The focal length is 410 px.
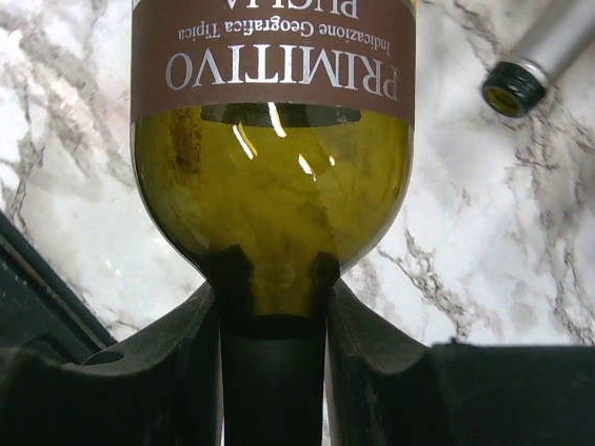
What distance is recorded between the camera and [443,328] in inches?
12.42

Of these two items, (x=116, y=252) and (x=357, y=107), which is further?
(x=116, y=252)

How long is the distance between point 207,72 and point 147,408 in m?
0.06

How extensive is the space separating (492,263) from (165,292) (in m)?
0.24

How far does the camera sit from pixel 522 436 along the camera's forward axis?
0.098ft

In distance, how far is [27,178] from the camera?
24.9cm

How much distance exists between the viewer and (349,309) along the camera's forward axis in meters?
0.10

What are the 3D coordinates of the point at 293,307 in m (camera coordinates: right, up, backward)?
(-0.001, -0.021, -0.102)

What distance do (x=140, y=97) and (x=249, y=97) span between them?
2.9cm

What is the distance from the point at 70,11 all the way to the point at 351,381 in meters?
0.26

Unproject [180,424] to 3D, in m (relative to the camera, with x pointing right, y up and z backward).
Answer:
(-0.022, -0.038, -0.077)

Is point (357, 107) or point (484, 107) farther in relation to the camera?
point (484, 107)

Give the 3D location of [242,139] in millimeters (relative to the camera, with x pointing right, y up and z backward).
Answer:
(-11, 16, -81)

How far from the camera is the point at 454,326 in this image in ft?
1.04

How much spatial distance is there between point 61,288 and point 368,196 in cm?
24.9

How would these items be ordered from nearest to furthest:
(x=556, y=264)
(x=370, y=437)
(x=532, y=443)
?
(x=532, y=443)
(x=370, y=437)
(x=556, y=264)

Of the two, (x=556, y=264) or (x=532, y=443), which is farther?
(x=556, y=264)

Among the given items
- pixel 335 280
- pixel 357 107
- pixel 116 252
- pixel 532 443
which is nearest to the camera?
pixel 532 443

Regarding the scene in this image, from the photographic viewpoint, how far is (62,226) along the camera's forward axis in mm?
258

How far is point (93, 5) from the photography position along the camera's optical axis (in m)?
0.24

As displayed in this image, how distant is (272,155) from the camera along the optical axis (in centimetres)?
8.2

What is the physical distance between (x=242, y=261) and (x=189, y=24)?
0.166 ft

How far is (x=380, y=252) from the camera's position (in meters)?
0.29
